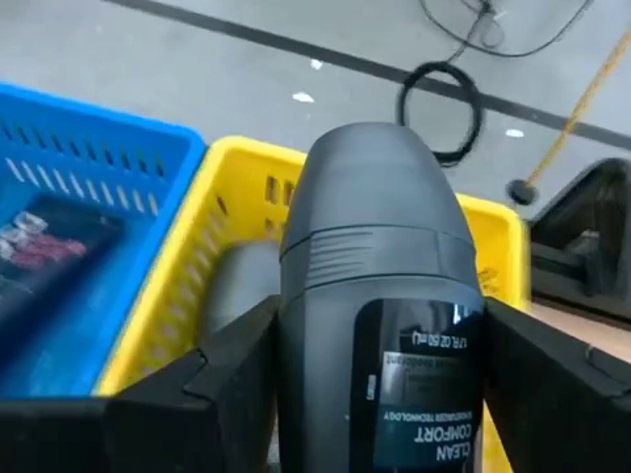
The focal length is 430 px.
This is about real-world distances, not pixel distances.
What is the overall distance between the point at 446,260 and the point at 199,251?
8.9 cm

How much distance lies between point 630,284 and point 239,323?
6.74 inches

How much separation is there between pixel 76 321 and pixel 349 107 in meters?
1.427

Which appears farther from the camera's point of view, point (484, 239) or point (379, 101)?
point (379, 101)

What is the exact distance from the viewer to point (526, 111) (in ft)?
5.145

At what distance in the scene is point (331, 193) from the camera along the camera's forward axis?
0.097 m

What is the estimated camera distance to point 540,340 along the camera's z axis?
7.7 cm

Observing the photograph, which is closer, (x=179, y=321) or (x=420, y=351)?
(x=420, y=351)

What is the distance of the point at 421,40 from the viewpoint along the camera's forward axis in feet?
5.678

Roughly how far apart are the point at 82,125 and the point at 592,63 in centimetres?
214.7

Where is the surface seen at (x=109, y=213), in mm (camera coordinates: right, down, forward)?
(-91, -10, 196)

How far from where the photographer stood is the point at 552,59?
174.8 centimetres

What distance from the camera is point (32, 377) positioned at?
16.9 cm

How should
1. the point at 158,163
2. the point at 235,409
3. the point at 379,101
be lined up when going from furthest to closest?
1. the point at 379,101
2. the point at 158,163
3. the point at 235,409

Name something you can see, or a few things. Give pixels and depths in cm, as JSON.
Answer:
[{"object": "dark grey bottle", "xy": [370, 263], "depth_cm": 8.4}]

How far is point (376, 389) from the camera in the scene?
7.7 centimetres

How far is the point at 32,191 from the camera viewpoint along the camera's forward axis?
0.660 feet

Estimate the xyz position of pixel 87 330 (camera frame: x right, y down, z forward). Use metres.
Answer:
(-0.092, 0.038, 0.177)
